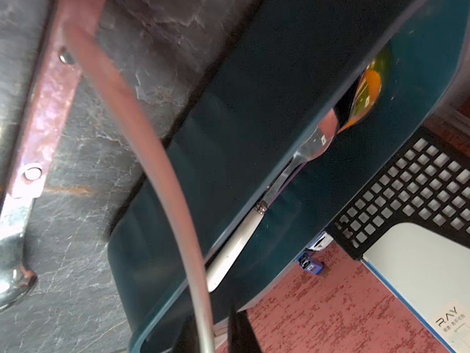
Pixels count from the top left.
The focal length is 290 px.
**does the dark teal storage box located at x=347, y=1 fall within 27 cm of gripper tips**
yes

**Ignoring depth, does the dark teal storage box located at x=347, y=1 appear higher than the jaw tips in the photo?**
yes

